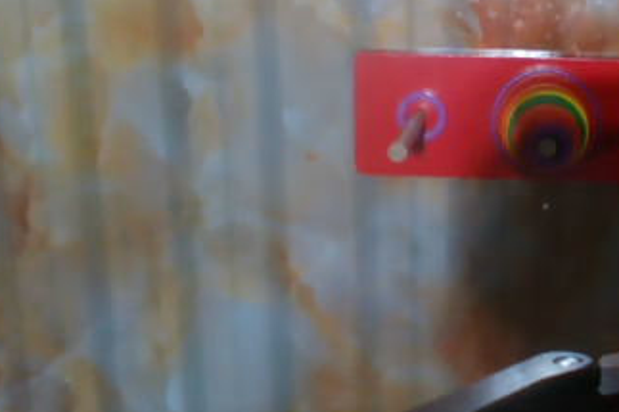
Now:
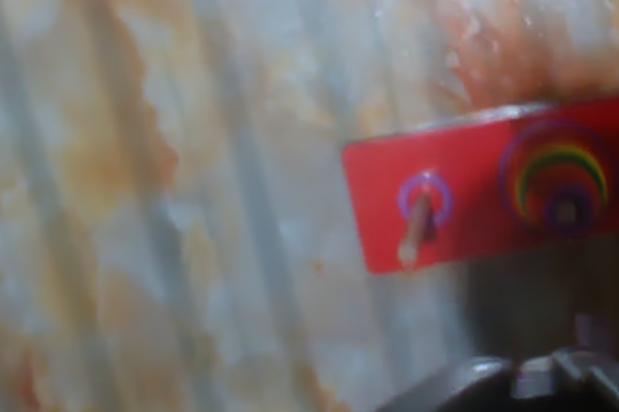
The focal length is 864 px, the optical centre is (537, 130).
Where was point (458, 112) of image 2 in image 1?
[469, 44]
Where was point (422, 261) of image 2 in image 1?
[406, 170]
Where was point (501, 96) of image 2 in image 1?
[510, 39]
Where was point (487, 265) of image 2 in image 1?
[465, 190]
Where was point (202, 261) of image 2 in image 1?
[206, 130]
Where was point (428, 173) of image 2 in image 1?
[429, 92]
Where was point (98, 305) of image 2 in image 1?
[103, 149]
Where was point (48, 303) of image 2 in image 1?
[58, 138]
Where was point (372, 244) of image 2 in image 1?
[365, 147]
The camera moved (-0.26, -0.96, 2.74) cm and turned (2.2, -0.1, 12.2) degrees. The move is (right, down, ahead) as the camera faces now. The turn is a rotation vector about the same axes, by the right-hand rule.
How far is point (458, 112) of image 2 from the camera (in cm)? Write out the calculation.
In image 1: (469, 44)
Lens distortion: small
Corrected for the turn = (469, 44) rotated by (-2.2, 0.1, -12.2) degrees = (458, 93)
Disparity in y = 93 - 112 = -19 px
Pixels from centre = 93 - 130 = -37 px
Depth = (focal length * move down - pixels from centre * move ahead) / disparity = (864 * (-0.96) - (-37) * 2.74) / (-19) = (-829.44 - (-101.38)) / (-19) = -728.06 / (-19) = 38.3 cm
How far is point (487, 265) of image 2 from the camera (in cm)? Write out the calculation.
In image 1: (465, 190)
Lens distortion: small
Corrected for the turn = (465, 190) rotated by (-2.2, 0.1, -12.2) degrees = (484, 237)
Disparity in y = 237 - 265 = -28 px
Pixels from centre = 237 - 130 = 107 px
Depth = (focal length * move down - pixels from centre * move ahead) / disparity = (864 * (-0.96) - 107 * 2.74) / (-28) = (-829.44 - 293.18) / (-28) = -1122.62 / (-28) = 40.1 cm
